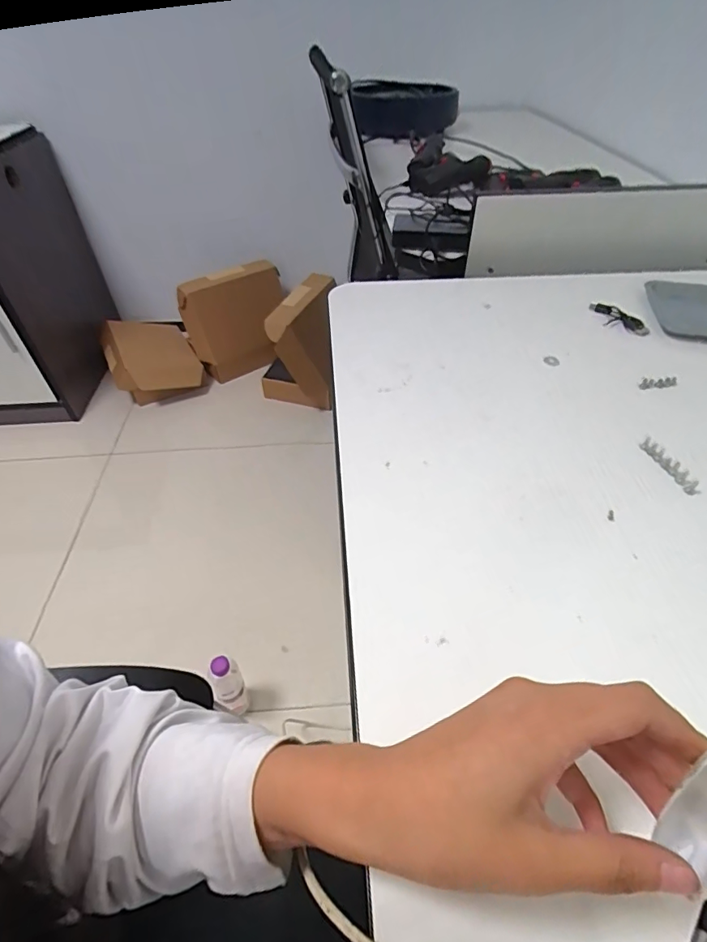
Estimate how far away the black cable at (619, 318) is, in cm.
52.5
